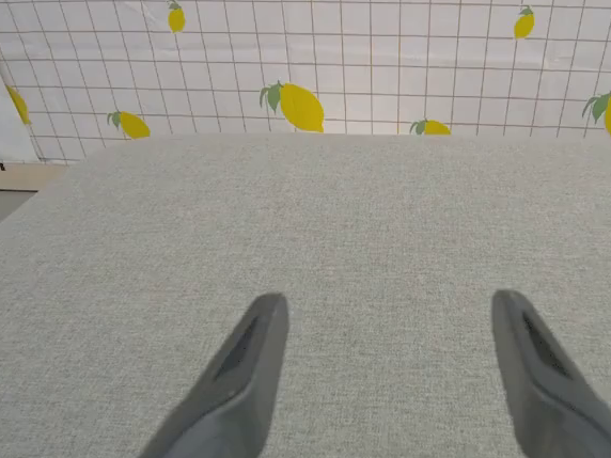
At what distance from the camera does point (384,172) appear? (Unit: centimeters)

40 cm

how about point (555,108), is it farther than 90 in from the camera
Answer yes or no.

No

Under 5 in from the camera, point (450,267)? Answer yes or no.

No

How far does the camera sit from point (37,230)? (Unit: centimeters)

40 cm

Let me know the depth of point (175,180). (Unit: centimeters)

43 cm

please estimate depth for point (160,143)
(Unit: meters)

0.52 m

